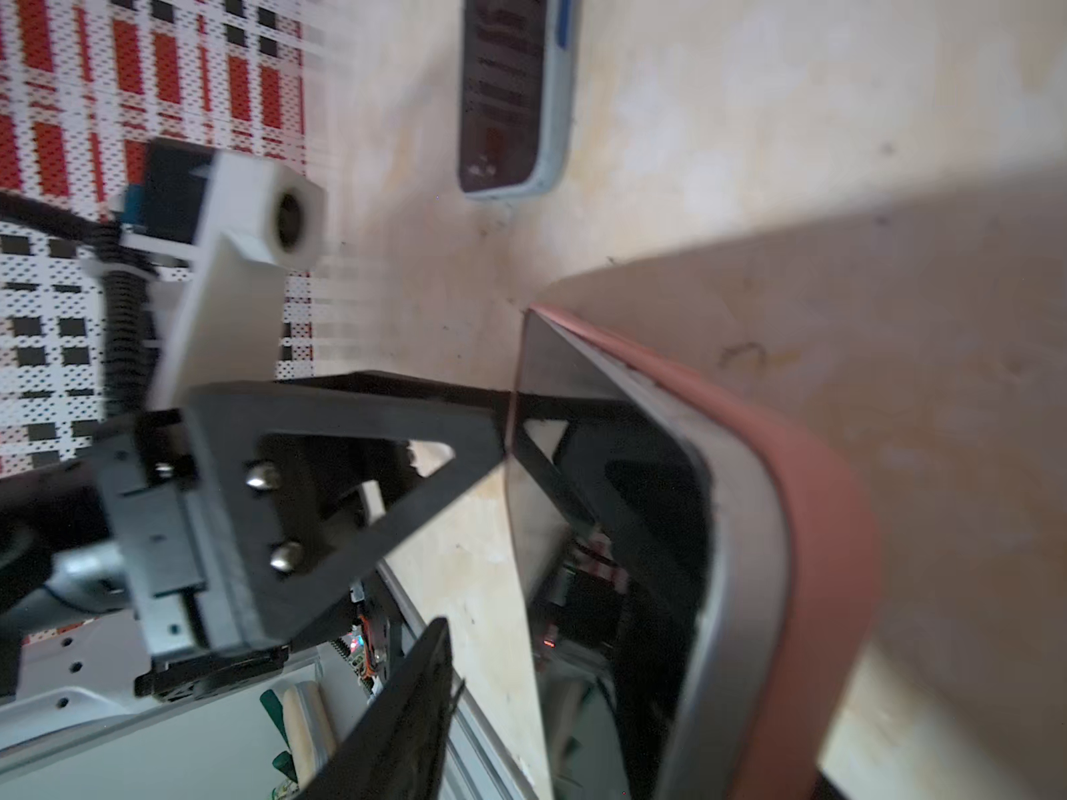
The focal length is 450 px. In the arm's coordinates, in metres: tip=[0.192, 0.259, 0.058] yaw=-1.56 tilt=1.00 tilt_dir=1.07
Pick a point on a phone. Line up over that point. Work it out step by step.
Phone: at (517, 35)
Going straight down, the gripper lands at: (702, 578)
Offset right in the picture ~ -0.068 m
Offset up in the picture ~ 0.168 m
Picture right, in the arm's axes = (cos(yaw), sin(yaw)) = (cos(-1.56), sin(-1.56)) = (0.011, -1.000)
Picture up, in the arm's axes = (-sin(yaw), cos(yaw)) = (1.000, 0.011)
Move = offset right * picture right + offset up * picture up = -0.068 * (0.011, -1.000) + 0.168 * (1.000, 0.011) = (0.167, 0.070) m
New position = tip + move = (0.192, 0.259) + (0.167, 0.070) = (0.359, 0.329) m
Length of the move = sqrt(0.167**2 + 0.070**2) = 0.181 m
Lined up already (within 0.02 m)? 0.181 >= 0.02, so no
